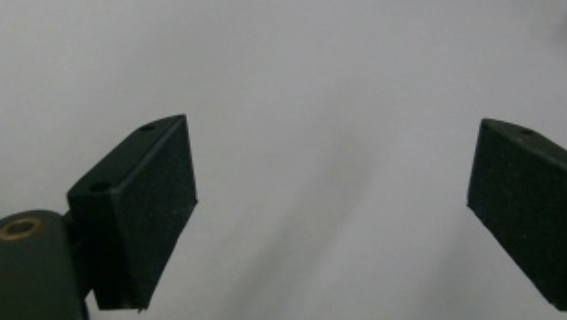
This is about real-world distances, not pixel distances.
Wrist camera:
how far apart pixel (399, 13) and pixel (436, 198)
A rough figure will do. Pixel (399, 13) and pixel (436, 198) sit about 98 millimeters from each other.
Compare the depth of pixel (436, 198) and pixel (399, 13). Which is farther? Comparing pixel (399, 13) and pixel (436, 198), the more distant object is pixel (399, 13).
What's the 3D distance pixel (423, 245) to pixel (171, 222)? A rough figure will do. The actual distance between pixel (423, 245) and pixel (171, 222) is close to 112 millimeters.
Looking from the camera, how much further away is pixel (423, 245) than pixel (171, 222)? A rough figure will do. The range offset of pixel (423, 245) beyond pixel (171, 222) is 69 millimeters.
